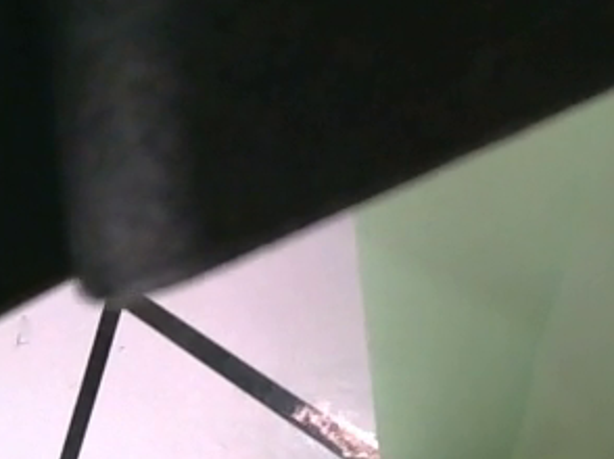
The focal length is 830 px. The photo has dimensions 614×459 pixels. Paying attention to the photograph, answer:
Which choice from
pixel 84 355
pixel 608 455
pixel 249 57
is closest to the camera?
pixel 249 57

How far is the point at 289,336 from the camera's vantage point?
0.113 metres

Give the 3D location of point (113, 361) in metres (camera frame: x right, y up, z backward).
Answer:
(-0.031, -0.021, -0.132)

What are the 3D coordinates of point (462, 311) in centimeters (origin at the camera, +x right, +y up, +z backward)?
(1.9, -1.0, -9.7)

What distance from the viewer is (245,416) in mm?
117

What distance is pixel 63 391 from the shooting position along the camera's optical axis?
13.9cm

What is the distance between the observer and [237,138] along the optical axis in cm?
2.6

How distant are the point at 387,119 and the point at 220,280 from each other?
0.095 m

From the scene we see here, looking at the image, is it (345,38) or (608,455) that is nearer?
(345,38)

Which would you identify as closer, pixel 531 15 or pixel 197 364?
pixel 531 15

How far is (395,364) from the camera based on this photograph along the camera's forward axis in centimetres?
10.2

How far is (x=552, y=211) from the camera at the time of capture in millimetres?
91

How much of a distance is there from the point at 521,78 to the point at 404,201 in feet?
0.247

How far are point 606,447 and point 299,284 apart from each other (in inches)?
1.76

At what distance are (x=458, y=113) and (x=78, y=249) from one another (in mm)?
14

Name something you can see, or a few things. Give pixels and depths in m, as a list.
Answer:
- paper (610, 376): 0.087 m

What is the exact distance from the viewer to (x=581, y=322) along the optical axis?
89 mm

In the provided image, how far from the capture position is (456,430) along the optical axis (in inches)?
3.82
